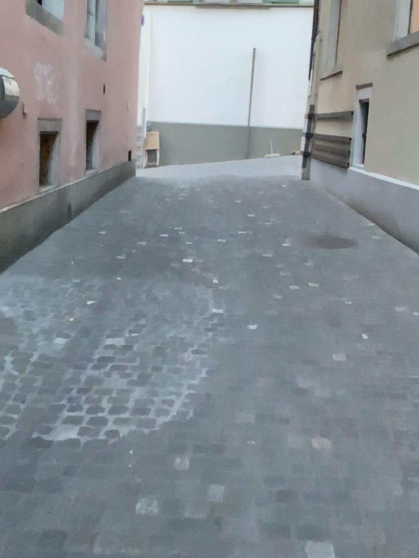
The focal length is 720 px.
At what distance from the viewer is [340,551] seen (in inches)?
91.5

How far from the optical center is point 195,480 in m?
2.69

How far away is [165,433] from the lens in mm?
3033

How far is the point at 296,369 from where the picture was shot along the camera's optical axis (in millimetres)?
3757

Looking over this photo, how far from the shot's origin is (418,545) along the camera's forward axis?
2.37 metres

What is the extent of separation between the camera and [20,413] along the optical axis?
3139 mm

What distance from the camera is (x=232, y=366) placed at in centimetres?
378

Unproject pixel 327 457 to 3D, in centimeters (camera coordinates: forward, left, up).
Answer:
(288, -46, -69)

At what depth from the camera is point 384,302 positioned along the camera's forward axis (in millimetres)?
5008

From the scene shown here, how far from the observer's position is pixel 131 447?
2913 mm
